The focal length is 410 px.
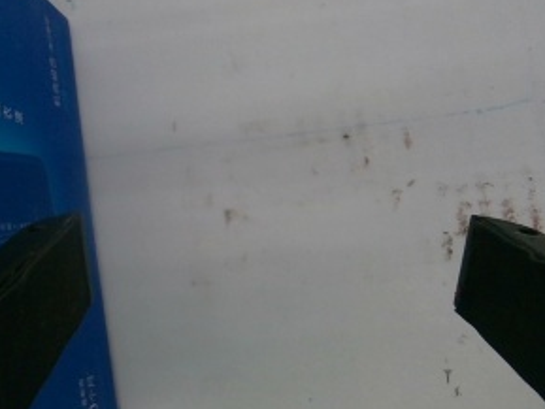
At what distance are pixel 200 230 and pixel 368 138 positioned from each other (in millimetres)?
104

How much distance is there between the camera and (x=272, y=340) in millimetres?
228

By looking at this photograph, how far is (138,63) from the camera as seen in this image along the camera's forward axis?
227 mm

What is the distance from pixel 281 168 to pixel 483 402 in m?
0.163

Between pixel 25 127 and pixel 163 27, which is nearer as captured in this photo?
pixel 25 127

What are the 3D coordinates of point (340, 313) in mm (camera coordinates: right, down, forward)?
(36, 59, 227)

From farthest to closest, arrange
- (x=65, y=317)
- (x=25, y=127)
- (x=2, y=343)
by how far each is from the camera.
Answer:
(x=25, y=127) > (x=65, y=317) > (x=2, y=343)

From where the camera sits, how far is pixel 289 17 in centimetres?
22.5

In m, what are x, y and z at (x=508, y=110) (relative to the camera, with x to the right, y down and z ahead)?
(0.122, -0.049, 0.225)

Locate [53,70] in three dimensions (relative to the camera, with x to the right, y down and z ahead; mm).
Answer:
(-115, -70, 203)

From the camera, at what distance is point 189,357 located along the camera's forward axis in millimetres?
228

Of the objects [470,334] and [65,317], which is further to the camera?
[470,334]

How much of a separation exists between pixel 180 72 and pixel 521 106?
0.598 feet

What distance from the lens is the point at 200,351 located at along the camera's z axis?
22.8 cm

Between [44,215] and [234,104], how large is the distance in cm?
11.4

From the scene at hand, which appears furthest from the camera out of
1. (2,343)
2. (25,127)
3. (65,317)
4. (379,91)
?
(379,91)

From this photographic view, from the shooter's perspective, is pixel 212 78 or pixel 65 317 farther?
pixel 212 78

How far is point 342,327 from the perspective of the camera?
0.745 feet

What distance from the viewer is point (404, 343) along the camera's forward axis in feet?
0.745

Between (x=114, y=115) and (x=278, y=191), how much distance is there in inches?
4.07

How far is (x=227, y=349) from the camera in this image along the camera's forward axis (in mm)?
228

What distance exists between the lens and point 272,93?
226 millimetres
